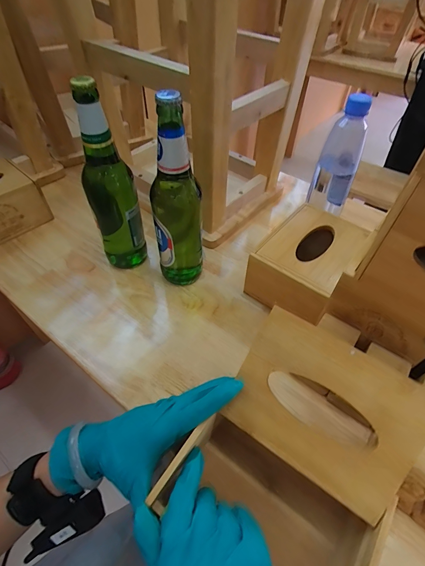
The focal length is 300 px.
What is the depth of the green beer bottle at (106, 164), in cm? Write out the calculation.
Opposite edges: (72, 78), (135, 267)
Physical size ~ 27.8 cm
Apparent size = sqrt((135 - 72)**2 + (267 - 78)**2) = 199 px
Distance = focal length * physical size / apparent size = 300 * 27.8 / 199 = 41.9 cm
